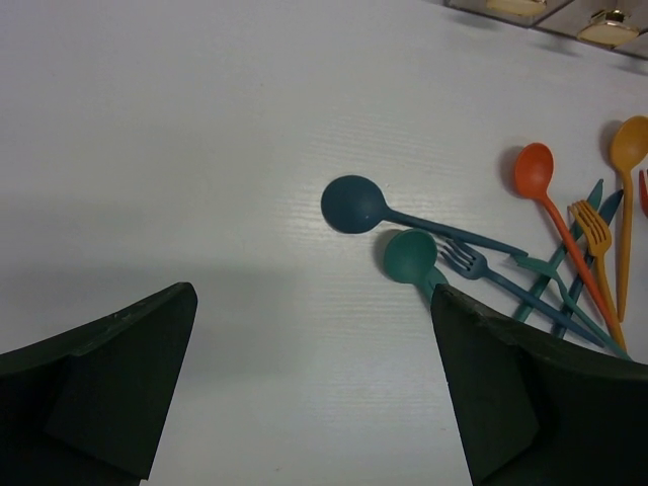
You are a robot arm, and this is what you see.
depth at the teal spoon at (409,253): 28.7 centimetres
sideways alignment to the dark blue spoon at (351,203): Right 2.4 centimetres
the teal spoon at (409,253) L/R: Right
